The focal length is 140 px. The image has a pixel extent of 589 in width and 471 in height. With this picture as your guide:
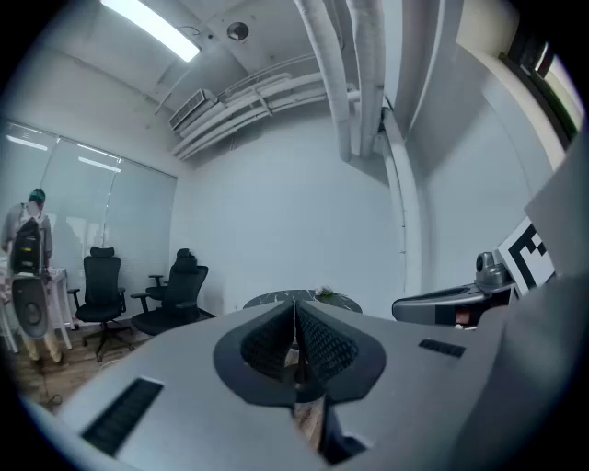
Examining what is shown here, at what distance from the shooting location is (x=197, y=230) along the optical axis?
6.801 feet

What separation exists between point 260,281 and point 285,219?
2.552 ft

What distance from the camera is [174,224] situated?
206.1 cm

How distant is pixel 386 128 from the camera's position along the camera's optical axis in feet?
2.539

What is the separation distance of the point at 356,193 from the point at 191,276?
81.26 inches

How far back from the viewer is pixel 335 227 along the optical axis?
1.340 m

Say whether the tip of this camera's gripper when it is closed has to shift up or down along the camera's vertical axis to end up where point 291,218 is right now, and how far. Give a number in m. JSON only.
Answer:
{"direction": "up", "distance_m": 0.218}

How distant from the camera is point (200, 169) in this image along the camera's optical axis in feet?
7.423

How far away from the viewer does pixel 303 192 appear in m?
1.489

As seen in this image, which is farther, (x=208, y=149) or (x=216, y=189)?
(x=208, y=149)

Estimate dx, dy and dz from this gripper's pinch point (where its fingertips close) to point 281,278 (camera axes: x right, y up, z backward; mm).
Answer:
(-155, -438, -1371)

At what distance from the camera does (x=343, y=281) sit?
49.61 inches

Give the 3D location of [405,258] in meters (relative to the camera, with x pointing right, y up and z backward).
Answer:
(0.707, -0.163, -0.746)

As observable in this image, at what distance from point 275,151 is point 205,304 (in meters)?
2.579

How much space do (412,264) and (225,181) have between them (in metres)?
2.371

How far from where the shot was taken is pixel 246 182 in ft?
5.863

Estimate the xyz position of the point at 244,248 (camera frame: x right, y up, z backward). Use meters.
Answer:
(-0.632, -0.193, -1.688)

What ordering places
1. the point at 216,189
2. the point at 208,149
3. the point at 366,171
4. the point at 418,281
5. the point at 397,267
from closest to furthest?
the point at 418,281, the point at 397,267, the point at 366,171, the point at 216,189, the point at 208,149

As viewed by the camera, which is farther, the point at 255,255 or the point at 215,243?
the point at 215,243

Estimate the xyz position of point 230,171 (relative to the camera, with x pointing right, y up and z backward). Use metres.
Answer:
(-0.982, 0.954, -1.926)

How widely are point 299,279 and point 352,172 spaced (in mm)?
1248

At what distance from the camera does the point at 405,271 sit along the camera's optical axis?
72.8 cm

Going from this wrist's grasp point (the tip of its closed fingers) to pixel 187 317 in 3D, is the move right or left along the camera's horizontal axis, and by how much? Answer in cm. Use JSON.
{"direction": "left", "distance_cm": 100.6}

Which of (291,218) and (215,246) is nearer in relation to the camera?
(291,218)

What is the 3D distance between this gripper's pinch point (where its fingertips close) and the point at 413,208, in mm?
931

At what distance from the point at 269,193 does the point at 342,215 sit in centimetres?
89.8

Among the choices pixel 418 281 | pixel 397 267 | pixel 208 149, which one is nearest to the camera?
pixel 418 281
